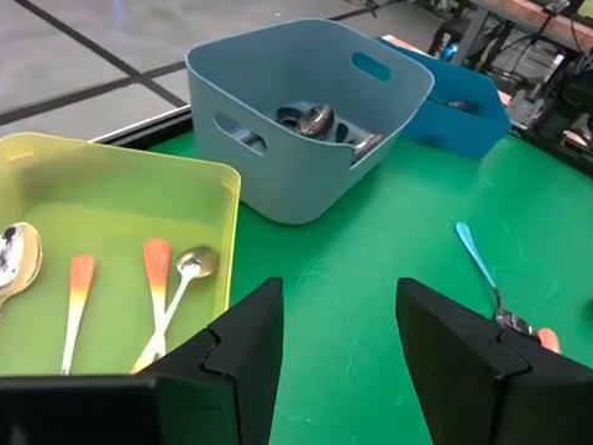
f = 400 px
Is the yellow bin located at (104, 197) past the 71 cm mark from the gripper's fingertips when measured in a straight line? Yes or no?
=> no
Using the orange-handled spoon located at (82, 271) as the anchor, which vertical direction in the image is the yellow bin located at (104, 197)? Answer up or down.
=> up
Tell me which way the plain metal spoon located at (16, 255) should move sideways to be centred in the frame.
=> right
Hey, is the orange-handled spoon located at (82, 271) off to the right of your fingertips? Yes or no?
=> no
